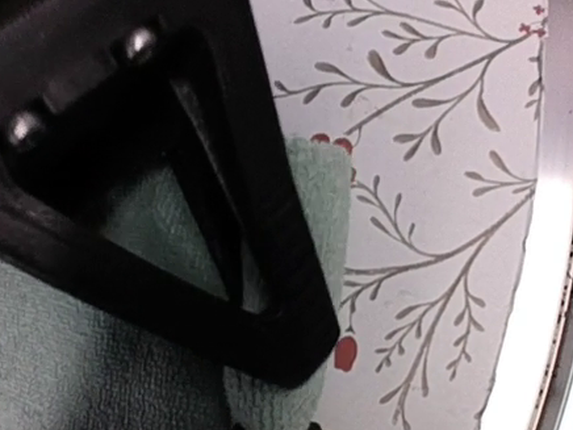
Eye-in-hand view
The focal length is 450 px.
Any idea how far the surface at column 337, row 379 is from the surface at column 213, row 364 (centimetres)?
around 3.0 cm
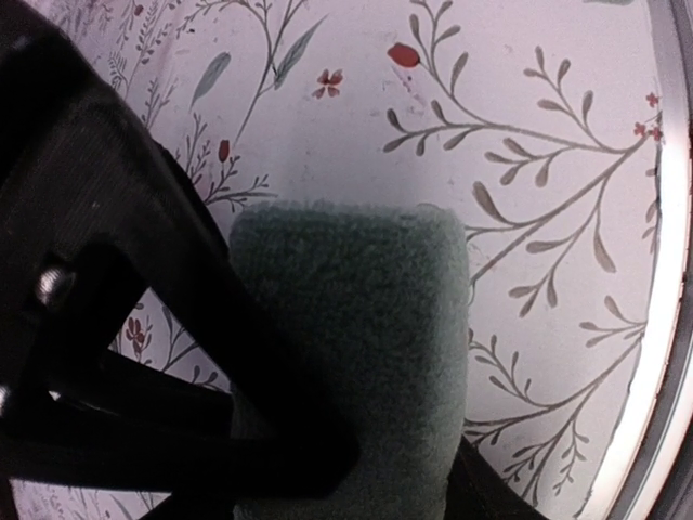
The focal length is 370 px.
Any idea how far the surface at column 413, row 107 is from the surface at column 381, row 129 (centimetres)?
around 1.1 cm
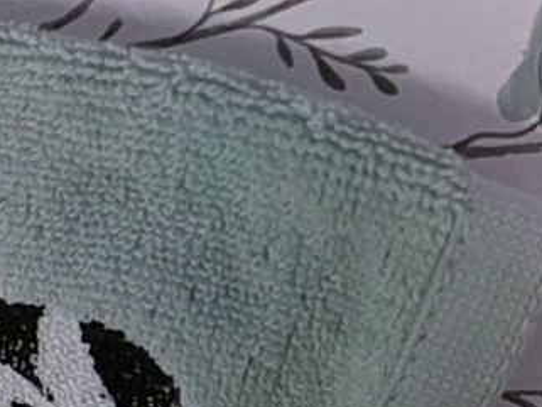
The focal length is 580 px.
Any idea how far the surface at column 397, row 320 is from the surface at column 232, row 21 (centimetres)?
around 4.8 cm
